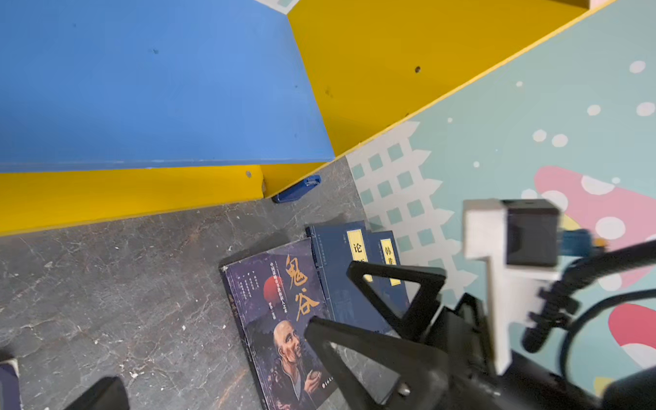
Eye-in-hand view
> Which is farther from the spot the photo was taken from, the point at (603, 79) or the point at (415, 242)?
the point at (415, 242)
> Which is farther from the spot the photo was taken from, the point at (312, 254) or the point at (239, 260)?
the point at (312, 254)
> Which is farther from the spot the photo was taken from, the point at (228, 138) or the point at (526, 62)?
the point at (526, 62)
